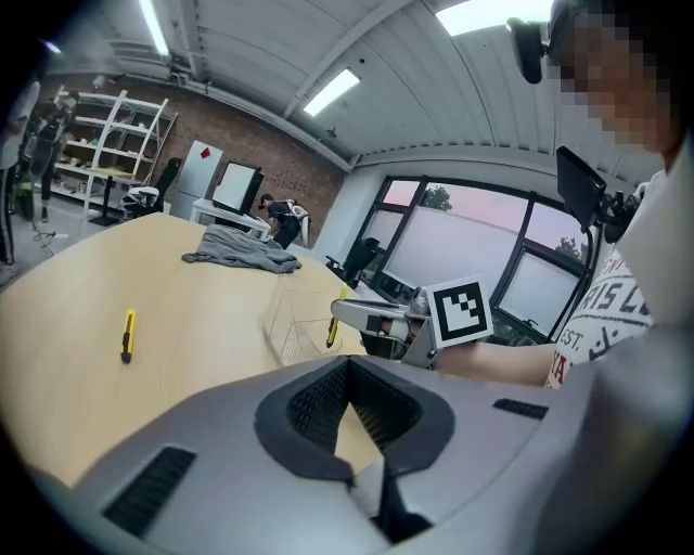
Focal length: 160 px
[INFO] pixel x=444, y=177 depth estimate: 2.3 meters.
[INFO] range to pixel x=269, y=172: 3.0 meters.
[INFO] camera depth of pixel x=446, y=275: 2.1 meters.
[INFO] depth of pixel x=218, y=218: 2.3 meters.
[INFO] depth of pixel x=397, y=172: 3.0 meters.
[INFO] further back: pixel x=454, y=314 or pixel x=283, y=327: Pixel x=283, y=327.
